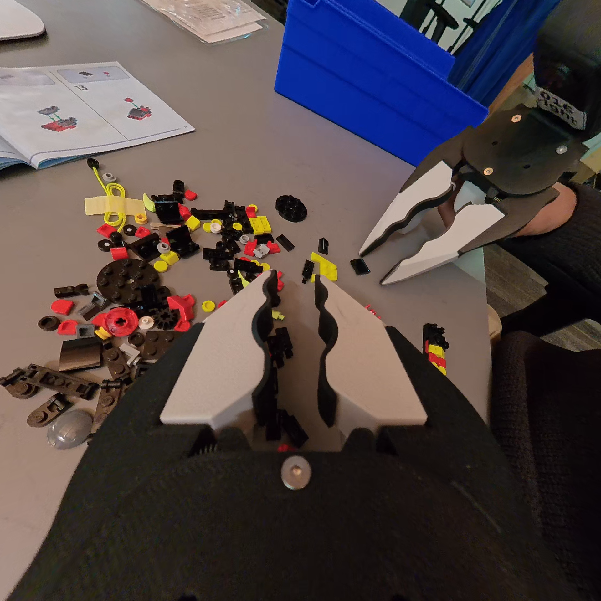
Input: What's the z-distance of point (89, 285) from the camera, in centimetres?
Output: 14.8
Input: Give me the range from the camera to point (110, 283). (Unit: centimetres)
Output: 15.1
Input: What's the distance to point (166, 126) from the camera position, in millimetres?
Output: 236
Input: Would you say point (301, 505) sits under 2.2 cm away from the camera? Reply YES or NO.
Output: NO.
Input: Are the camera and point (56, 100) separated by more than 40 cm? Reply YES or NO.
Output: NO.
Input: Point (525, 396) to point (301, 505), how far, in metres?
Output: 0.262
